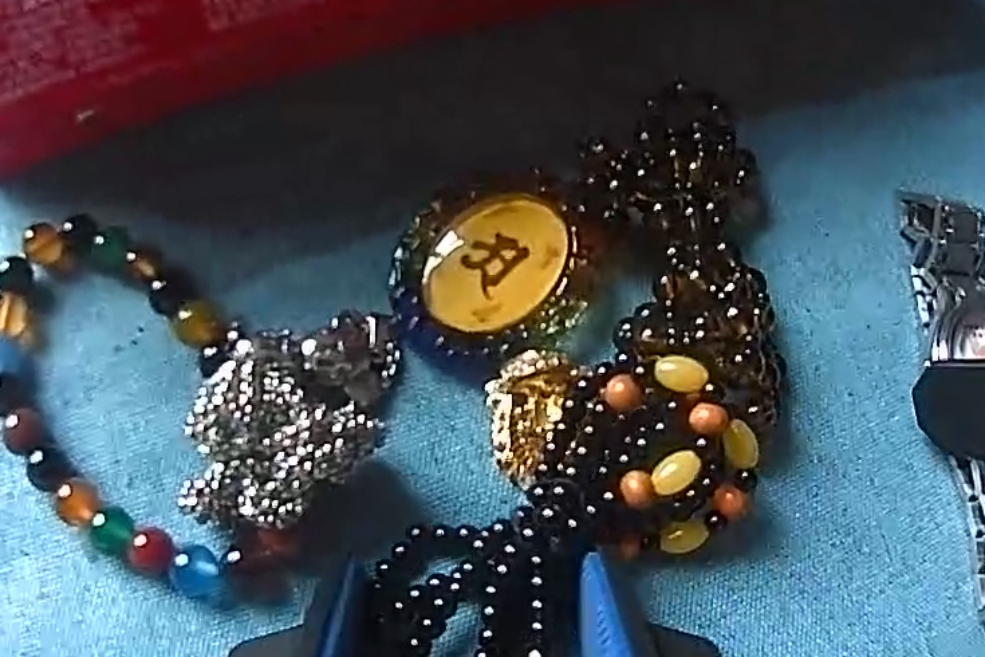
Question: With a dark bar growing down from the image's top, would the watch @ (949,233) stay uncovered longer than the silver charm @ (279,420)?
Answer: no

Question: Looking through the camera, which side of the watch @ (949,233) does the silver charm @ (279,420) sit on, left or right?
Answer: left

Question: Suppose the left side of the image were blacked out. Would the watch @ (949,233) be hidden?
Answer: no

